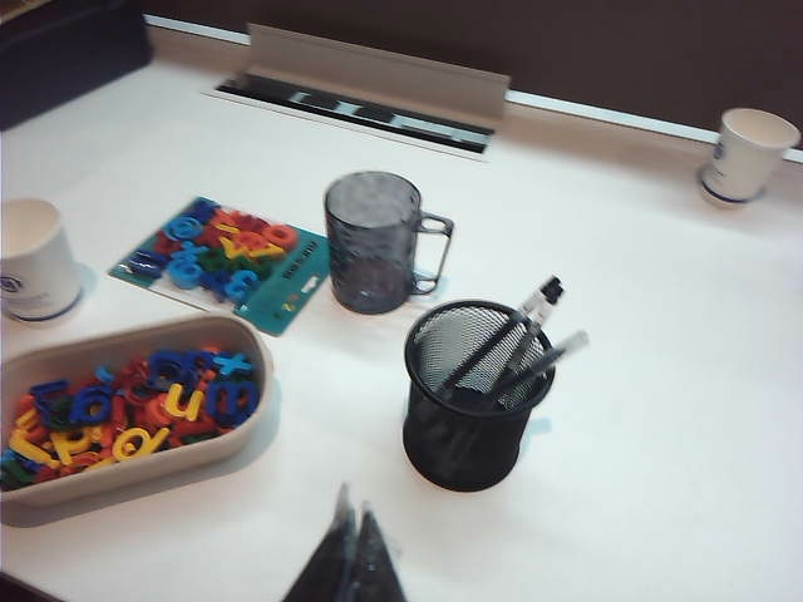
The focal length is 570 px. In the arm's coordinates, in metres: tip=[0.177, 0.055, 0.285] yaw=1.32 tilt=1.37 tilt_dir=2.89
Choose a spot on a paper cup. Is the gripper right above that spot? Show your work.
Paper cup: pixel (40, 282)
Where the gripper would land: below the image
Gap right in the image ≈ -0.266 m
Gap up in the image ≈ 0.273 m
Image right, in the arm's axes = (cos(yaw), sin(yaw)) = (cos(1.32), sin(1.32)) = (0.248, 0.969)
Image up, in the arm's axes = (-sin(yaw), cos(yaw)) = (-0.969, 0.248)
Move = gap right × image right + gap up × image up = -0.266 × (0.248, 0.969) + 0.273 × (-0.969, 0.248) = (-0.331, -0.190) m
Target = tip + move = (0.177, 0.055) + (-0.331, -0.190) = (-0.154, -0.135) m
Length of the move = √((-0.331)² + (-0.190)²) = 0.382 m
Lined up (within 0.02 m)? 0.382 ≥ 0.02, so no
